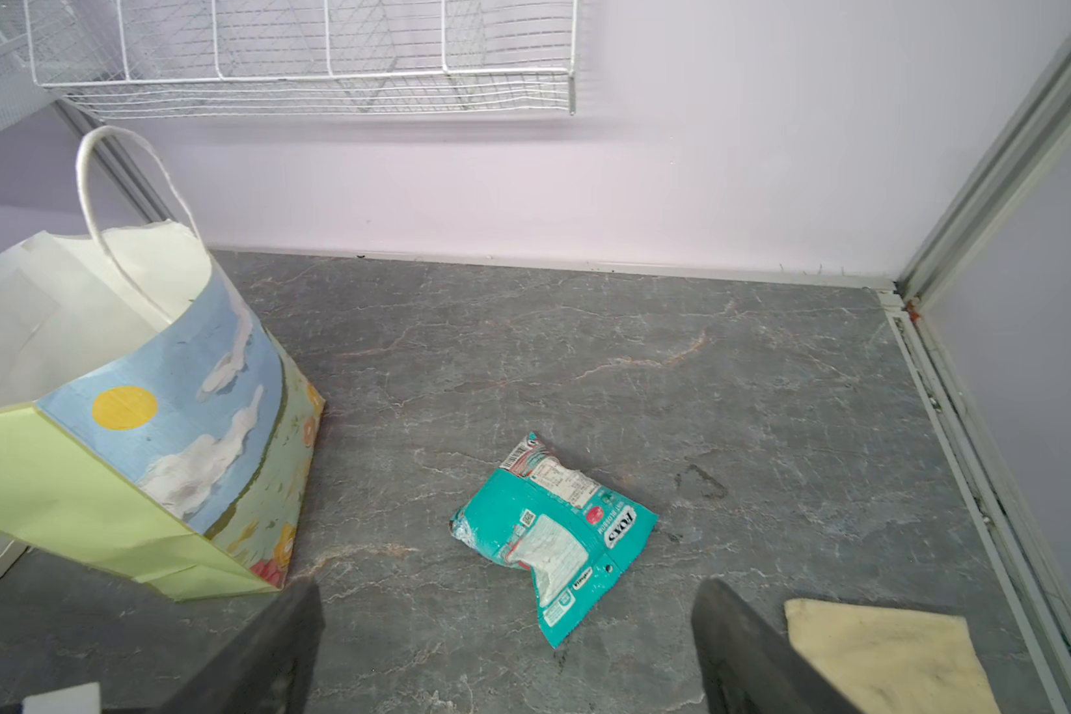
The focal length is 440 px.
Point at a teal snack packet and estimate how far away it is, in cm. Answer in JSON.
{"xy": [544, 520], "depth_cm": 38.8}
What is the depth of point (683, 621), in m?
0.372
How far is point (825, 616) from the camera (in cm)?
35.5
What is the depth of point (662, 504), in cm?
43.4
